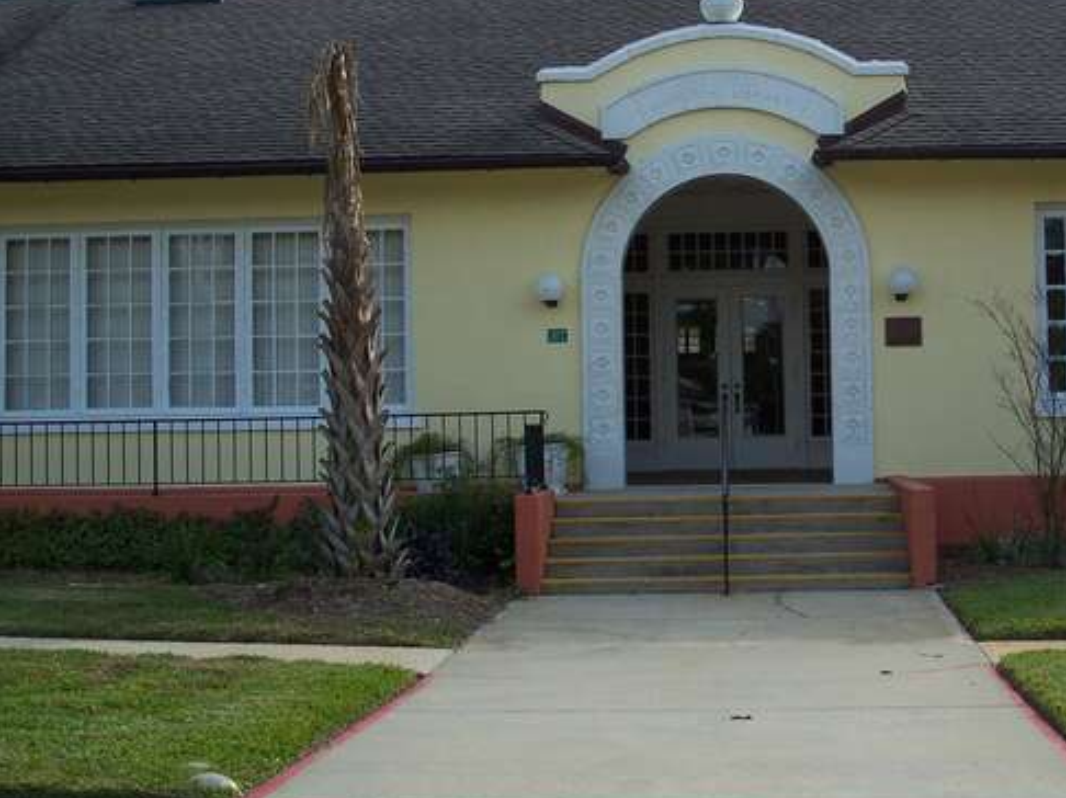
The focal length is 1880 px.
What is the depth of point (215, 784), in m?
8.10
